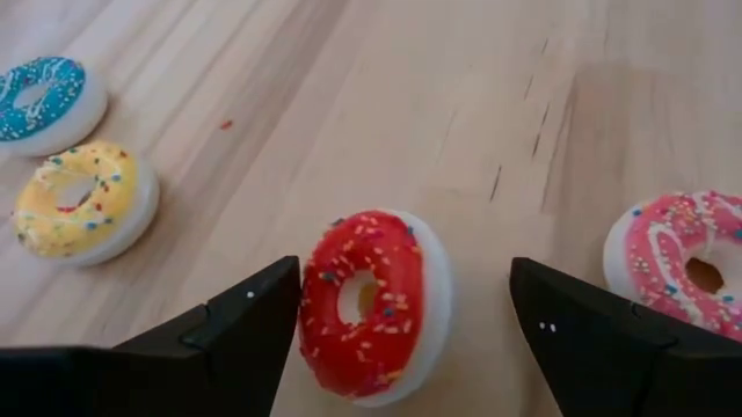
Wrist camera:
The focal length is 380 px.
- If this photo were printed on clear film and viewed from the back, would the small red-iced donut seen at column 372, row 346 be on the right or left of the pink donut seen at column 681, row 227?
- Right
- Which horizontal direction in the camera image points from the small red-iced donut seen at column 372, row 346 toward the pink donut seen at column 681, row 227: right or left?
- Right
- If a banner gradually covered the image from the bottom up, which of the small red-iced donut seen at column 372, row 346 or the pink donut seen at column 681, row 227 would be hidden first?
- The small red-iced donut
